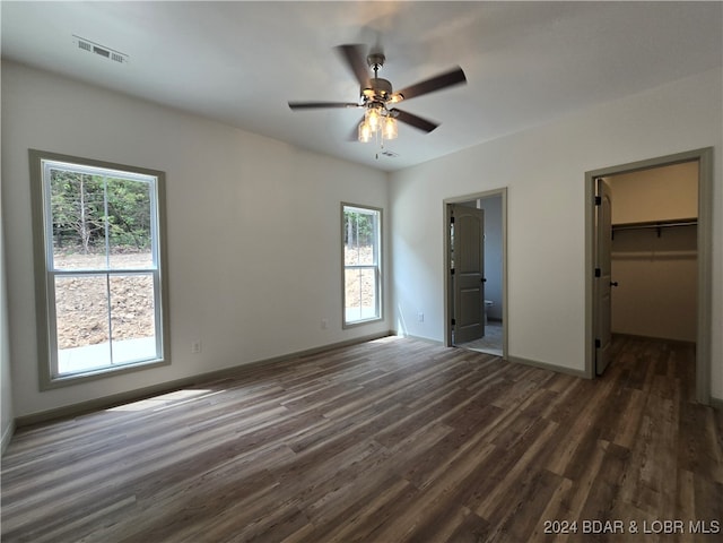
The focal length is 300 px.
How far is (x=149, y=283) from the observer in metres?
2.99

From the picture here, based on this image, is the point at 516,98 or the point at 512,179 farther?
the point at 512,179

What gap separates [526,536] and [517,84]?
318 centimetres

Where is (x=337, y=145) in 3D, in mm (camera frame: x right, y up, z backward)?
(-324, 1680, -3959)

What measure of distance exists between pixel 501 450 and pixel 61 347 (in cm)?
361

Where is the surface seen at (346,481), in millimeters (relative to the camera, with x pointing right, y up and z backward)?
(-90, -1243, -1762)

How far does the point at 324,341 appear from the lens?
4.37 meters

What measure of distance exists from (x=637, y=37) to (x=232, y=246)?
394cm

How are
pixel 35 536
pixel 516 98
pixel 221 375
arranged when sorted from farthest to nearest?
pixel 221 375 → pixel 516 98 → pixel 35 536

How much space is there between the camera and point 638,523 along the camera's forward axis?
1.44 metres

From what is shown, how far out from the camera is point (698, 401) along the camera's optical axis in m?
2.58

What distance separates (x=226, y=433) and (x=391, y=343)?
2867mm

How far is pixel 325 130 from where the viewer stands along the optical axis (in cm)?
348

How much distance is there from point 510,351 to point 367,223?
9.45 feet

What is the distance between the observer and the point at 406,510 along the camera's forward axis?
1544 mm

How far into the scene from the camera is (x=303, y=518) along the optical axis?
1.51 meters

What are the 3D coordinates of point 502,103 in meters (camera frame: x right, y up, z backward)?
(1.39, 1.66, -2.93)

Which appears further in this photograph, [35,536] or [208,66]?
[208,66]

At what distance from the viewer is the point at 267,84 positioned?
8.45 feet

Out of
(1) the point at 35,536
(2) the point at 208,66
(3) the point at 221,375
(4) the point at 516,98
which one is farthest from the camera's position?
(3) the point at 221,375

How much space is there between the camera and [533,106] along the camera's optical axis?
9.87 ft

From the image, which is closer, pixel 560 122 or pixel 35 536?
pixel 35 536

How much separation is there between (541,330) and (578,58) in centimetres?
270
